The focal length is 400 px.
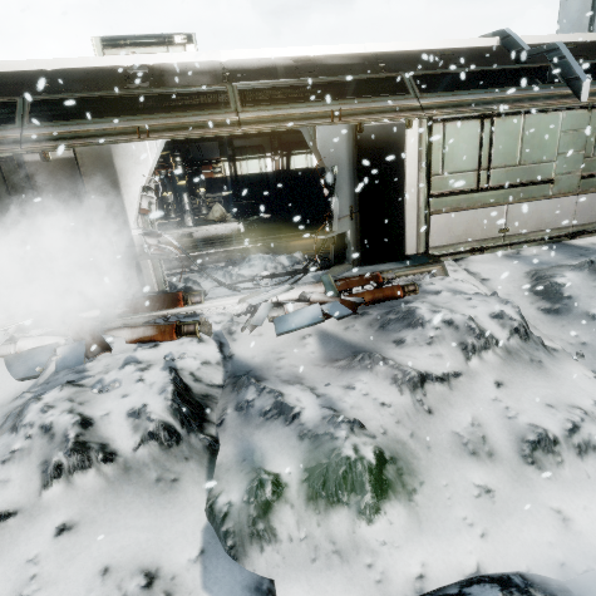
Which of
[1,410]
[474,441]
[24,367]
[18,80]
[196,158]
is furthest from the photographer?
[196,158]

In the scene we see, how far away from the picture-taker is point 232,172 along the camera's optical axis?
49.7 ft

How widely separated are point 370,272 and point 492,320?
2.64 meters

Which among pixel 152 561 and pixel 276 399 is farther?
pixel 276 399

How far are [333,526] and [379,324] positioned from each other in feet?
9.99

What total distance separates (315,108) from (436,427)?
607cm

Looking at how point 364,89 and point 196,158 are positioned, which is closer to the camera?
point 364,89

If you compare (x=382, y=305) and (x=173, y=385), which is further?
(x=382, y=305)

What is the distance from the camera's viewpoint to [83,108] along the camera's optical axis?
11.0 metres

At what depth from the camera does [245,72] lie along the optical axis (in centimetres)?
883

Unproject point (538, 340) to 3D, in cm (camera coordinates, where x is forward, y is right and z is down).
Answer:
(581, 355, 63)

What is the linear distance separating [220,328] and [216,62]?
6.19m

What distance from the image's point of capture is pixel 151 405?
4.42 metres

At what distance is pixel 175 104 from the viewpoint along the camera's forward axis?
1151 cm

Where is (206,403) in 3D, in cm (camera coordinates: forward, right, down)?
(509, -114, 132)

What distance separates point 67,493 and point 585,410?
18.8 feet

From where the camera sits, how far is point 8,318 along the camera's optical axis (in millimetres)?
6815

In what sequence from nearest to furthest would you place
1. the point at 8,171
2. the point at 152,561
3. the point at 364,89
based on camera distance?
the point at 152,561, the point at 8,171, the point at 364,89

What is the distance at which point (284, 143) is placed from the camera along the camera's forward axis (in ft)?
49.7

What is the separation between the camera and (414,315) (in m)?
5.71

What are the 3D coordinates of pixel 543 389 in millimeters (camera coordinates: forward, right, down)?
(5031, 3143, 1168)

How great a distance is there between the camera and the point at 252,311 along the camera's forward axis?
7.26m

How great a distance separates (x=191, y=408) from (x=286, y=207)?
39.1ft
